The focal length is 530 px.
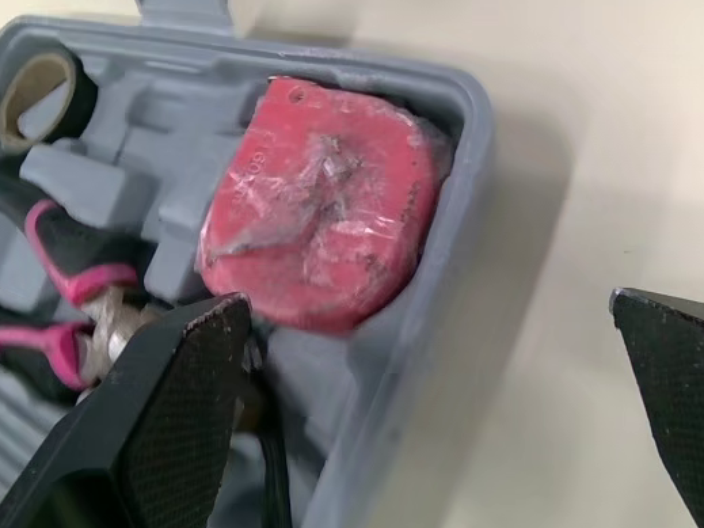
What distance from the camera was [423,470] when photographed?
4.45 inches

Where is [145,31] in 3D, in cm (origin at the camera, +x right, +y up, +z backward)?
(-6.8, 7.6, -17.9)

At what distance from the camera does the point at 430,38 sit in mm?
139

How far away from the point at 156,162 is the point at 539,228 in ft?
0.39

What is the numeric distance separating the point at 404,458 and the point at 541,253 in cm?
5.4

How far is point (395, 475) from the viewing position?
0.375 feet

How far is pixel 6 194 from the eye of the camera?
177 mm

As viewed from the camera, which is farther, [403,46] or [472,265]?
[403,46]

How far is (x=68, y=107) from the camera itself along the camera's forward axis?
18.9cm

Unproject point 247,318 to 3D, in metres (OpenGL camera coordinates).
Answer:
(-0.020, -0.010, -0.102)

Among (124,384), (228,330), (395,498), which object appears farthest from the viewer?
(395,498)

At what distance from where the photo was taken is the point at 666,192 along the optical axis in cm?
10.7

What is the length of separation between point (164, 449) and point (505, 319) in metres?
0.07

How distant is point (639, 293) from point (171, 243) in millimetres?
121

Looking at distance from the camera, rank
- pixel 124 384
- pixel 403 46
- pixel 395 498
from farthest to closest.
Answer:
pixel 403 46
pixel 395 498
pixel 124 384

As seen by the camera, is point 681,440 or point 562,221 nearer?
point 681,440

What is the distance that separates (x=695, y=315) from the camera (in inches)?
2.99

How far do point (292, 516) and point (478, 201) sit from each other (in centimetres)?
7.8

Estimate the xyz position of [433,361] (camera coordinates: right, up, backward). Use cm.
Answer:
(1.8, -2.1, -11.7)

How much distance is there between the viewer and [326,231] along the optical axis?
123 mm

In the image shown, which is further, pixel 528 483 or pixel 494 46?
pixel 494 46

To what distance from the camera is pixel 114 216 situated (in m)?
0.16
